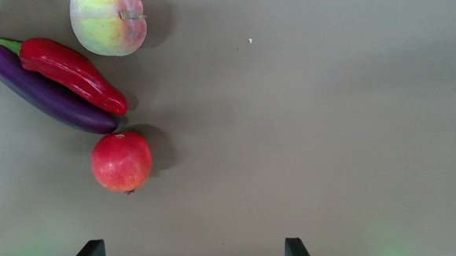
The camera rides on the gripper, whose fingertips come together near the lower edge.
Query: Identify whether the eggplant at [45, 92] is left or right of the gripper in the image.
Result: left
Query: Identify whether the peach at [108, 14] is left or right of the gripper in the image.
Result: left
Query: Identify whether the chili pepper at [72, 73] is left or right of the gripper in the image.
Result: left
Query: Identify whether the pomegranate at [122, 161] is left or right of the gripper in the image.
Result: left
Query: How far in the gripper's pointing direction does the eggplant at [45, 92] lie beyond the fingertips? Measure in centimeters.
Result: around 19.7 cm
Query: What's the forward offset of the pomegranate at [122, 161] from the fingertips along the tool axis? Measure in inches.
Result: around 8.6 in
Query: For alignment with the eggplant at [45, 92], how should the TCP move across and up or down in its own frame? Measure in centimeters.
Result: 18.4 cm to the left, 8.5 cm up
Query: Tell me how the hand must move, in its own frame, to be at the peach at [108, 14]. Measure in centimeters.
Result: 8.7 cm to the left, 15.5 cm up, 13.5 cm forward
